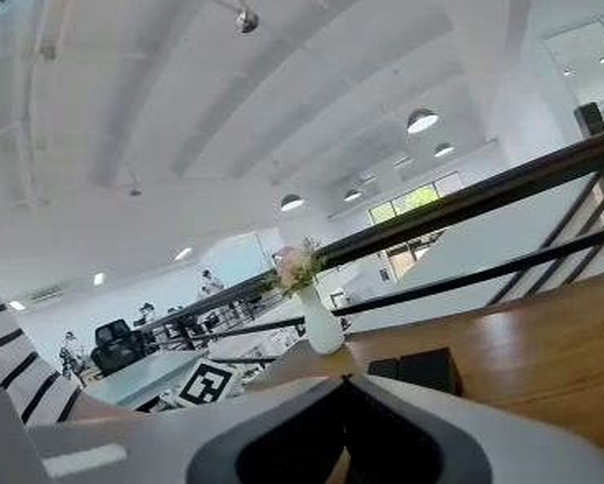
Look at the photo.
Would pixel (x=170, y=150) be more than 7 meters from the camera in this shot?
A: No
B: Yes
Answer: A
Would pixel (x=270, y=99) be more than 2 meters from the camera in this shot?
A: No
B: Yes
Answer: B
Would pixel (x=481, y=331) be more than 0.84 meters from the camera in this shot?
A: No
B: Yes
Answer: A
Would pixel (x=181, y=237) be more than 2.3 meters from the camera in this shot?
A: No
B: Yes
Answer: B
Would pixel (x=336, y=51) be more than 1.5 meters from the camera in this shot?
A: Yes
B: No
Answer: A
